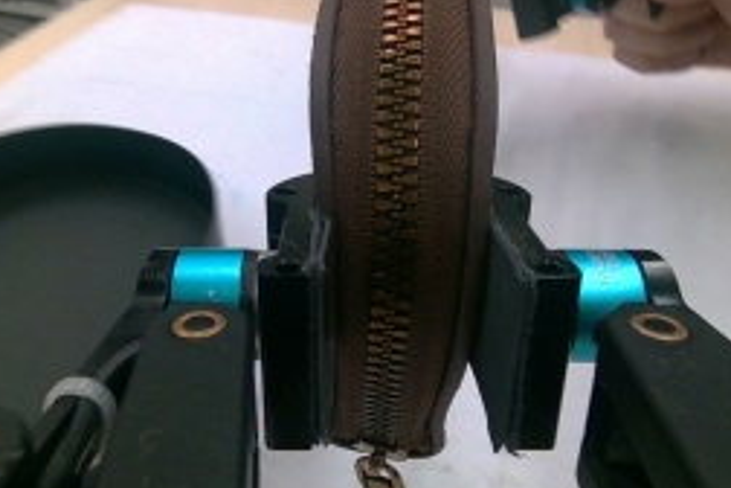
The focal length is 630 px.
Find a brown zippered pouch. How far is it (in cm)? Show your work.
Pixel: (401, 59)
Edges: (317, 184), (491, 184)
Apparent size = 491 - 317 = 174 px
True size ≈ 2.4 cm
Depth = focal length × true size / apparent size = 630 × 2.4 / 174 = 8.7 cm
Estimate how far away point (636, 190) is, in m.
0.308
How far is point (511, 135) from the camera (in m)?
0.348
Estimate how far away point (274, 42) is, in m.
0.445
